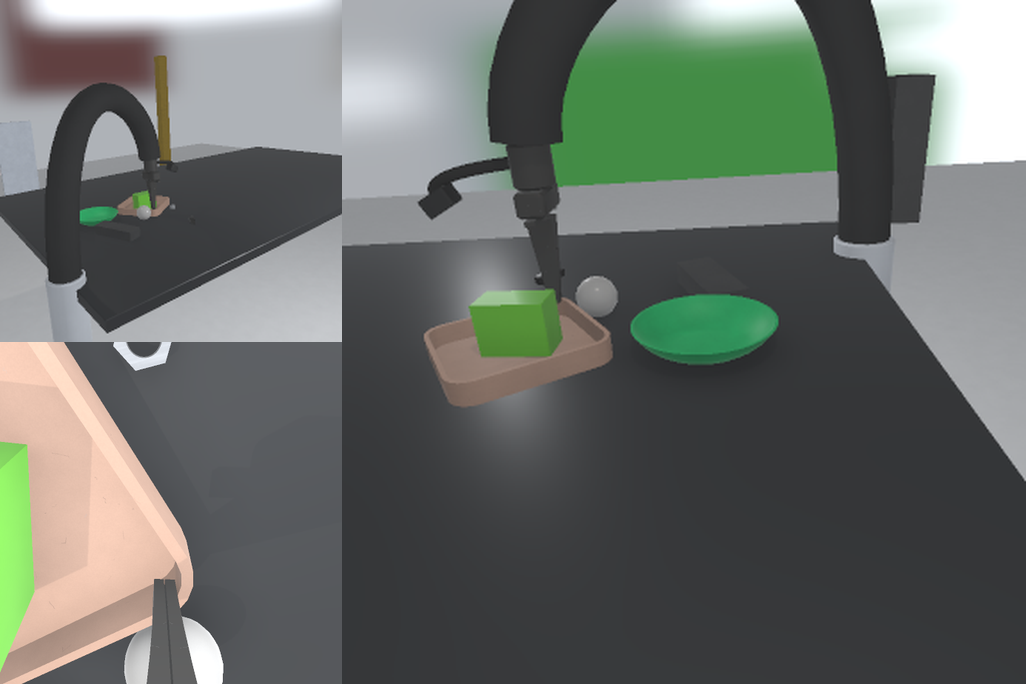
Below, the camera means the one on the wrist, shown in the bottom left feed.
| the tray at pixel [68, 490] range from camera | 15 cm |
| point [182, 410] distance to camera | 14 cm |
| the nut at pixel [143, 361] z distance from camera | 12 cm |
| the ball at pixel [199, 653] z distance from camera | 16 cm |
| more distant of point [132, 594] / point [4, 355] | Point [132, 594] |
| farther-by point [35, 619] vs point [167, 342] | 6 cm |
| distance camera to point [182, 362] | 13 cm |
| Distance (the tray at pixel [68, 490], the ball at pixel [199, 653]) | 10 cm |
